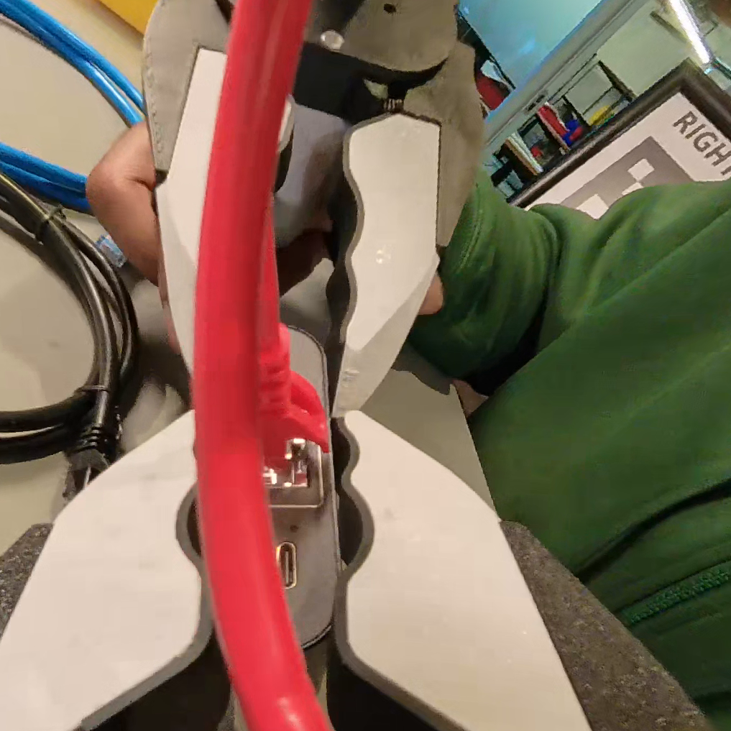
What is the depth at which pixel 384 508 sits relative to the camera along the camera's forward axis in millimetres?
95

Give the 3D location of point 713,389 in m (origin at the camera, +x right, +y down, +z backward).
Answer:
(0.159, 0.016, -0.302)

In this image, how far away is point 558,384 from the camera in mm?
374

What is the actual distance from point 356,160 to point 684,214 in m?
0.284

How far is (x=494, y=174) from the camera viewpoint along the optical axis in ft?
12.889

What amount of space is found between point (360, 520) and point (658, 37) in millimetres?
5216

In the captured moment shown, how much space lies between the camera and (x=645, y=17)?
4.519 meters

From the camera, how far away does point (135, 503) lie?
90 millimetres

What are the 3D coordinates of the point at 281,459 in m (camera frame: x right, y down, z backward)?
(-0.017, 0.019, -0.108)

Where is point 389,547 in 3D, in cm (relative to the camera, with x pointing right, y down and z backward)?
(0.3, 2.8, -8.6)

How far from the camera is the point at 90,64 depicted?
30.9 centimetres

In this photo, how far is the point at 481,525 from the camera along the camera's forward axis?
0.093 meters

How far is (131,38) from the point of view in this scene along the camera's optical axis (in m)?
0.383

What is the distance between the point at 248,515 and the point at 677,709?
0.056 metres

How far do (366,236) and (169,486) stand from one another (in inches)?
3.55

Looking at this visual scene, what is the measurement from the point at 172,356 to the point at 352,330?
10.7 cm

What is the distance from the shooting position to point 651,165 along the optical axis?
2.531ft

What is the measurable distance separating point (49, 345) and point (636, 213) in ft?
1.185
